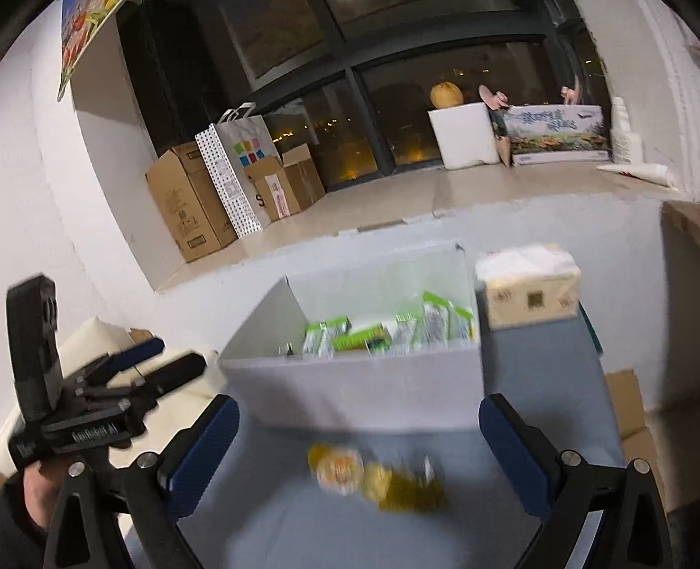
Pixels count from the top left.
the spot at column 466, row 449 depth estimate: 23.4 cm.
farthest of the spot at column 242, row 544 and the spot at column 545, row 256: The spot at column 545, row 256.
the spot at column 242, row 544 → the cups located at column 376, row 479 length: 17.1 cm.
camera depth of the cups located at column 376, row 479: 21.5 cm.
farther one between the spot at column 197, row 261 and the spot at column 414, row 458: The spot at column 197, row 261.
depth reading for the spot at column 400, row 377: 23.2 cm.
